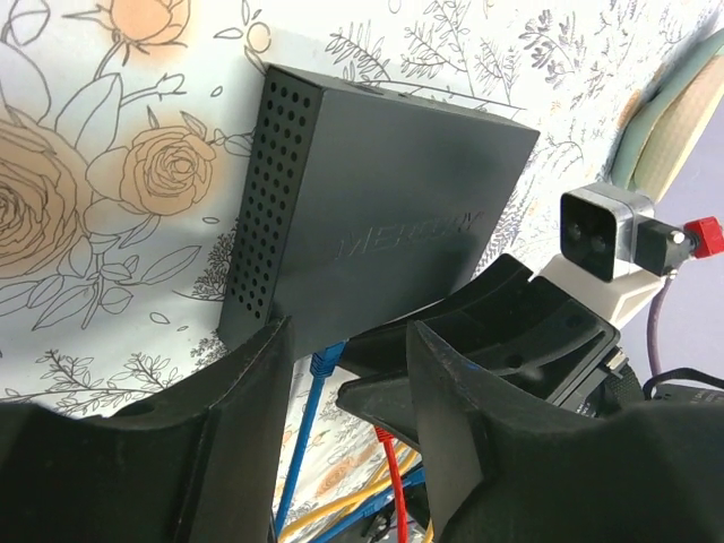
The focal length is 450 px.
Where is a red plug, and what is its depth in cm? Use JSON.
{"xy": [705, 229], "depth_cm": 20.5}
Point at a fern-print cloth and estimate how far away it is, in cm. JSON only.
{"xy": [129, 96], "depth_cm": 10.5}
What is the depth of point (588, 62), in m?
0.294
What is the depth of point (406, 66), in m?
0.168
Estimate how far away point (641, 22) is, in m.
0.326
